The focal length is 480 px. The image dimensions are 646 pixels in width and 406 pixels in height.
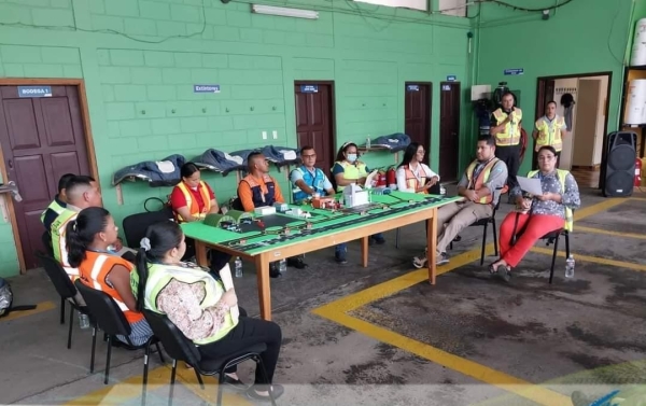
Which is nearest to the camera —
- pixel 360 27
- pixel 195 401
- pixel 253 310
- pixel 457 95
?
pixel 195 401

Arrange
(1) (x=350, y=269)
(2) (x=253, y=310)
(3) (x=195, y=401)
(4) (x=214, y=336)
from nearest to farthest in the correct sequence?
1. (4) (x=214, y=336)
2. (3) (x=195, y=401)
3. (2) (x=253, y=310)
4. (1) (x=350, y=269)

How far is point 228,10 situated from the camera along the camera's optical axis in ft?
19.7

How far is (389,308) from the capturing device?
12.3 ft

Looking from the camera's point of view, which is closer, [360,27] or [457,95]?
[360,27]

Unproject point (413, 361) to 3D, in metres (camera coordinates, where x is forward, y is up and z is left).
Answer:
(2.96, -0.98, -0.56)

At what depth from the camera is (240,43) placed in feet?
20.3

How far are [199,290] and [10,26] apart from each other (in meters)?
4.04

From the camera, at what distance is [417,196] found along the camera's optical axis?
445cm

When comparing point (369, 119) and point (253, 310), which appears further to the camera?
point (369, 119)

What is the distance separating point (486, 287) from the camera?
4.11 metres

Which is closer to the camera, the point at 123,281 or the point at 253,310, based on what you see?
the point at 123,281

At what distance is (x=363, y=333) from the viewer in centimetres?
335

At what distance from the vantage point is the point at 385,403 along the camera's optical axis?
256 cm

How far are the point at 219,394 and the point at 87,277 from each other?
3.30 ft

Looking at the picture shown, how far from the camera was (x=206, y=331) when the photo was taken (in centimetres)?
217

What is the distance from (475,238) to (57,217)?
429 centimetres

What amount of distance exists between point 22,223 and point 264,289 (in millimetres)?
3353

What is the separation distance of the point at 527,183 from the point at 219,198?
3.84 m

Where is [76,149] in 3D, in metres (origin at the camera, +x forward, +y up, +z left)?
(5.18, 0.58, 2.67)

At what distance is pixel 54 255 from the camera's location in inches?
128

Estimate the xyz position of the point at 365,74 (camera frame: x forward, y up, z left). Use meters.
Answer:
(7.72, 2.07, -0.69)

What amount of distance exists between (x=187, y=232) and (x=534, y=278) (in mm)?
3007
